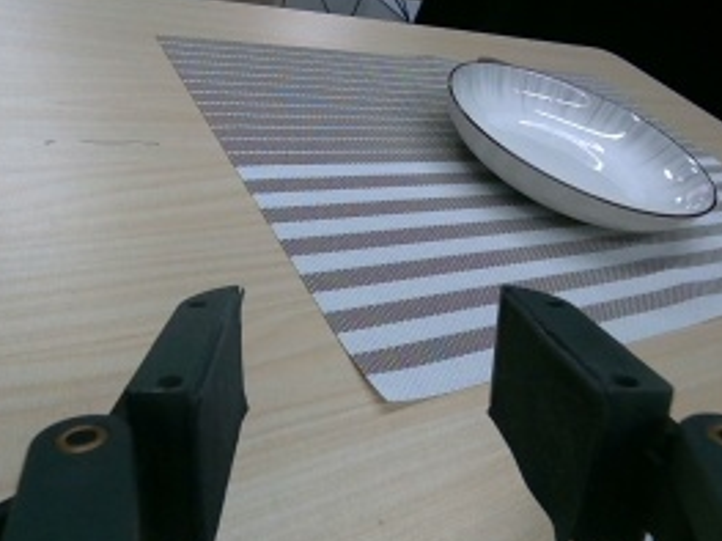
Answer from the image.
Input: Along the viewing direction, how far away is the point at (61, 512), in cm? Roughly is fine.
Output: Roughly 5 centimeters.
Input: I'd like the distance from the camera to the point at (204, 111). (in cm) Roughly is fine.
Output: Roughly 33 centimeters.
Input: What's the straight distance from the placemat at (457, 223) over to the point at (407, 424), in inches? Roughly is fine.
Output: Roughly 6 inches.
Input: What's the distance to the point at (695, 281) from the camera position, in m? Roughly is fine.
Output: Roughly 0.36 meters.
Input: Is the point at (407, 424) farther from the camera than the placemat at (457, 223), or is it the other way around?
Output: The placemat at (457, 223).
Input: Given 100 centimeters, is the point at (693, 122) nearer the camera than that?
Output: Yes.
